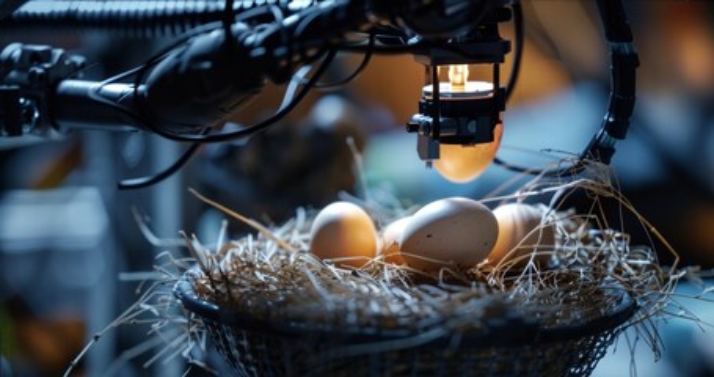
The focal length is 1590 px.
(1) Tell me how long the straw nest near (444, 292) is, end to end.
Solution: ~27.5 cm
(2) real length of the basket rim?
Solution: ~23.1 cm
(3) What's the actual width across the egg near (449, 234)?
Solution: ~3.9 cm
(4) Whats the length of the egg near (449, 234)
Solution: ~5.8 cm
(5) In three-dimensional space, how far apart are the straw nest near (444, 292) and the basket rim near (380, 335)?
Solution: ~6.6 cm
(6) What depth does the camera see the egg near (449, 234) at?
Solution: ~93.4 cm
